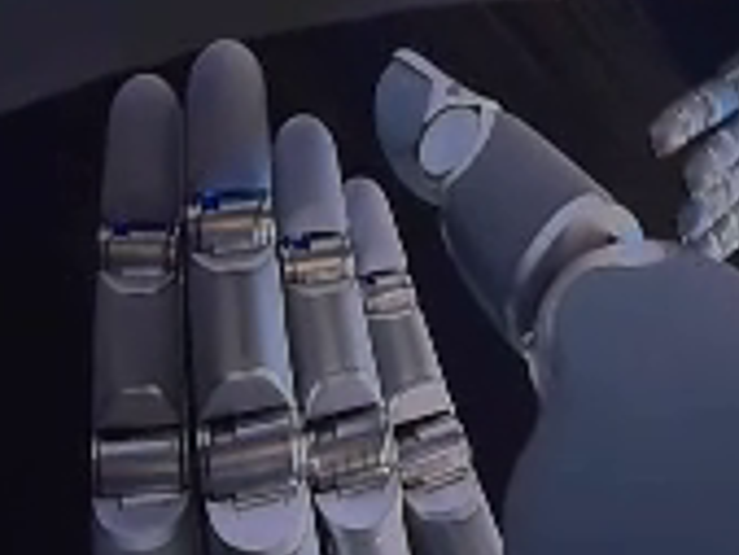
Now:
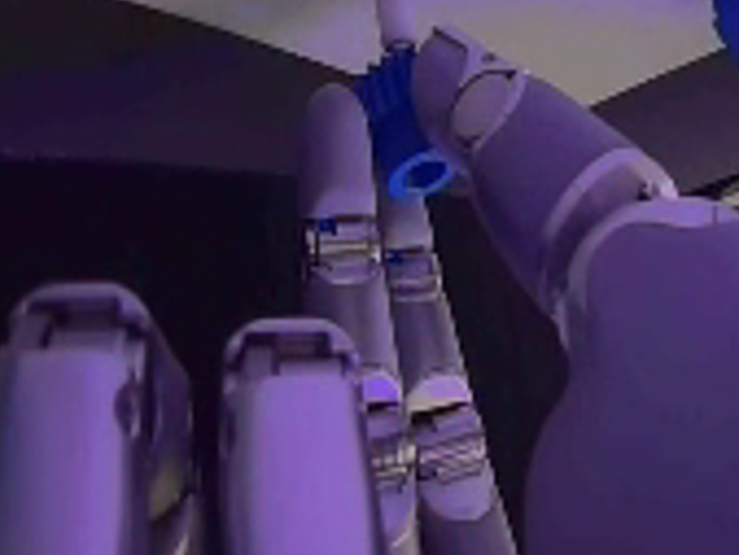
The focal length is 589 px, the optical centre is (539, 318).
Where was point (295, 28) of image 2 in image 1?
out of view
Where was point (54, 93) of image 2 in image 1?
[167, 11]
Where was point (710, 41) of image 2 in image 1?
out of view
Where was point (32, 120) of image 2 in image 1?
[154, 35]
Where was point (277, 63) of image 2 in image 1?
out of view
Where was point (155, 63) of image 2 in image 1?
out of view
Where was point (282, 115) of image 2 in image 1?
out of view
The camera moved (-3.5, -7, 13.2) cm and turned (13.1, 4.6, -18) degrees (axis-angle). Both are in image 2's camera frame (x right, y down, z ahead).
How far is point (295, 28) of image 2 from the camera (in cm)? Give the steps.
In image 1: out of view, so can't triangulate
Estimated depth ≈ 13.7 cm
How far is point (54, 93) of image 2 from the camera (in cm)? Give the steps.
In image 1: (167, 11)
Lens distortion: too large to triangulate
Estimated depth ≈ 12.1 cm
